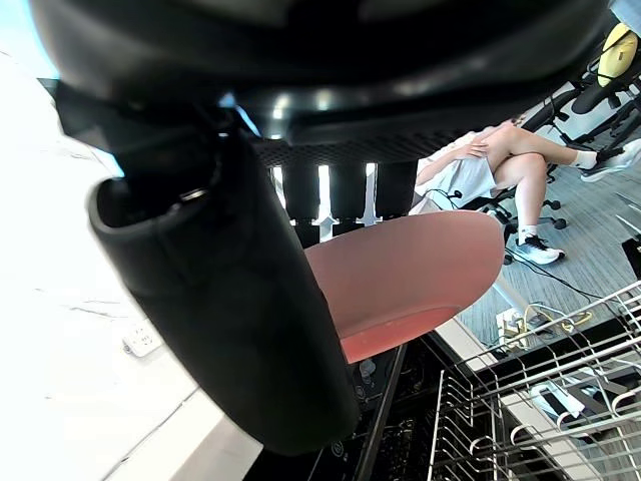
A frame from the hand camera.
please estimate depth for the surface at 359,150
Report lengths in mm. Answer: 75 mm.
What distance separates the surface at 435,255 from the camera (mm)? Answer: 111 mm.
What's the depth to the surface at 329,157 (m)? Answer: 0.078 m.
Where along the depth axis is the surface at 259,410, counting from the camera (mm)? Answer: 64 mm.
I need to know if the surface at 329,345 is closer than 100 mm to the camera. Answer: Yes.
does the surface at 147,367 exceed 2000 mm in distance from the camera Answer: No.
